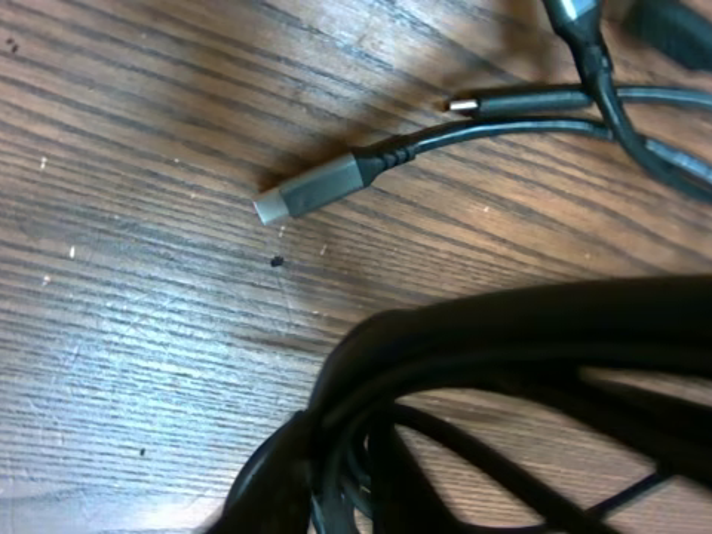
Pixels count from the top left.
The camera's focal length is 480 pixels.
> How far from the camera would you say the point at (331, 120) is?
Its depth is about 12.3 centimeters.
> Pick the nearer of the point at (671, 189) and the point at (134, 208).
The nearer one is the point at (134, 208).
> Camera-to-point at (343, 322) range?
That's 14.6 centimeters.
